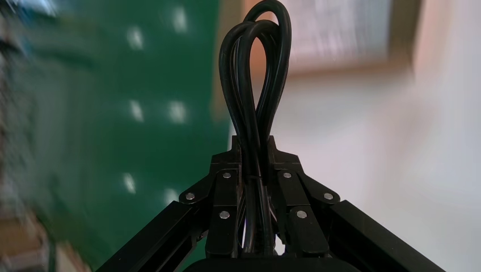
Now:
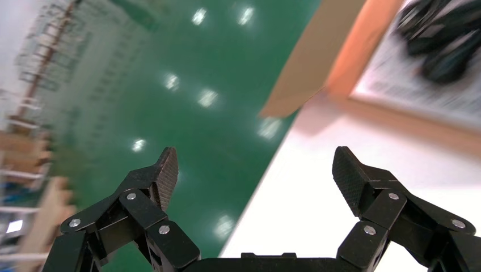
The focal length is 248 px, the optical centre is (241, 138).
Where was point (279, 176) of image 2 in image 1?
hidden
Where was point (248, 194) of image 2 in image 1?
hidden
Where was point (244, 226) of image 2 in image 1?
hidden
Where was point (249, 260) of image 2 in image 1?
on the gripper
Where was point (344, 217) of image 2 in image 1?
hidden
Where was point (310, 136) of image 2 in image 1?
hidden
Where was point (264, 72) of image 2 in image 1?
[199, 77]
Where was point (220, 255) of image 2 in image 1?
hidden
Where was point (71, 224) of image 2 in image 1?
on the gripper
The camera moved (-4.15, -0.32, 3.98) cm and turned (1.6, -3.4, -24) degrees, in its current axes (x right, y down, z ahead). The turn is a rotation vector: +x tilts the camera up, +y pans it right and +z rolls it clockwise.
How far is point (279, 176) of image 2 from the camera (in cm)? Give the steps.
In image 1: hidden, so can't triangulate
Depth ≈ 34.5 cm
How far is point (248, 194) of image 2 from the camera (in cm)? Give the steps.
In image 1: hidden, so can't triangulate
Depth ≈ 37.0 cm
